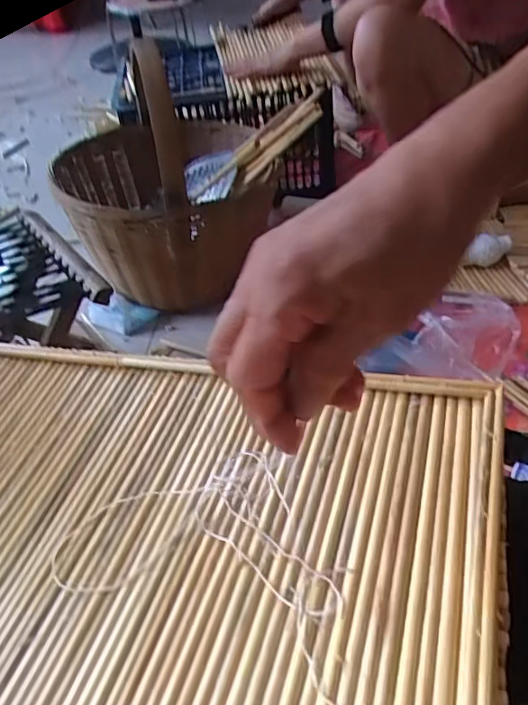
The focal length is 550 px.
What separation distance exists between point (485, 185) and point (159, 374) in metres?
0.254

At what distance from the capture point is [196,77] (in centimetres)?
116.2

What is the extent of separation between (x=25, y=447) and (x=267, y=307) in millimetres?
255

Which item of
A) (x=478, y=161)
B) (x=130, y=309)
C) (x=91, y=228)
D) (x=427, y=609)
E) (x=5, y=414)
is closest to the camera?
(x=478, y=161)

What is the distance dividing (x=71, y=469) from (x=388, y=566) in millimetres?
213

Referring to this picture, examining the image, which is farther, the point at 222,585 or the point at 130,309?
the point at 130,309

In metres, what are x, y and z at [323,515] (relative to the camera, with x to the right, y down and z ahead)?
(0.031, 0.085, 0.286)

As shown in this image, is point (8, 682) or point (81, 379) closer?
point (8, 682)

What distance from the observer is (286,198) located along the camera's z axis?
46.02 inches

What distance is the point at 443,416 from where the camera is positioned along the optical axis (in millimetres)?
319

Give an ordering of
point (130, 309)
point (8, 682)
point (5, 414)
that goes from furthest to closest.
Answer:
point (130, 309), point (5, 414), point (8, 682)

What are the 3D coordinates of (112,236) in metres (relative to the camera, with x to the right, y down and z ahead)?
(-0.240, -0.183, 0.870)

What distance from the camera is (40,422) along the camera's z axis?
39.6cm

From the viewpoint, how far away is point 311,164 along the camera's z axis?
45.56 inches

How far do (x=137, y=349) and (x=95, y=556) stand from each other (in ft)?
2.307

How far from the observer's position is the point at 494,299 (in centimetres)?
95.5

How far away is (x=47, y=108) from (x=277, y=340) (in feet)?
5.351

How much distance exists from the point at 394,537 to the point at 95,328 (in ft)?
2.689

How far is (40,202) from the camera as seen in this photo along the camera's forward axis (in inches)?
50.87

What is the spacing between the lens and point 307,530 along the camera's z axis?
27.9 centimetres

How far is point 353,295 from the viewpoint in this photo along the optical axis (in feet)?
0.668

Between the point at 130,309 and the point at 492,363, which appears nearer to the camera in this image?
the point at 492,363

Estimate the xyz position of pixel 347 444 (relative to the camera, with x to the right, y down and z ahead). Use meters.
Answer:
(0.048, 0.053, 0.316)
